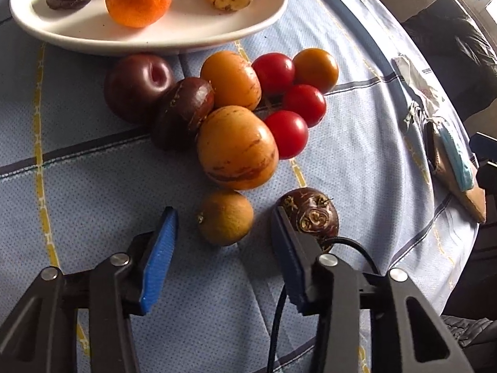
- If you flipped this picture across its horizontal axis, on which side of the small yellow-brown fruit seen at (225, 218) would the dark brown wrinkled fruit seen at (311, 214) be: right or left?
[A] left
[B] right
- B
- Taking error as where the robot ended minus where it should be, in image x increasing rightward: if it should be at the small yellow-brown fruit seen at (225, 218) but ended at the dark brown wrinkled fruit seen at (311, 214), is the error negative or positive?
[A] positive
[B] negative
- A
